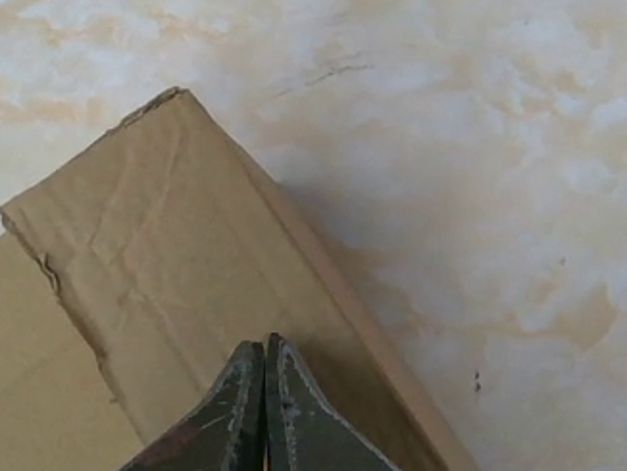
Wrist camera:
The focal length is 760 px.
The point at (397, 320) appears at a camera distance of 23.8 centimeters.
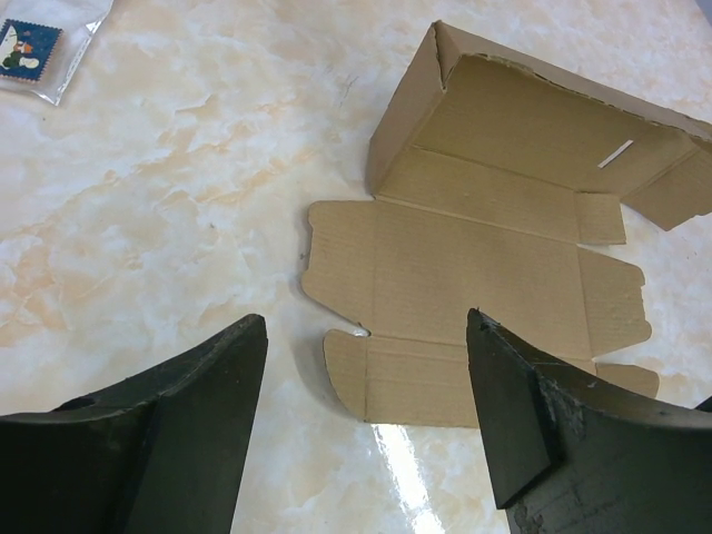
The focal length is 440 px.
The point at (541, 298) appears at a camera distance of 31.0 centimeters.
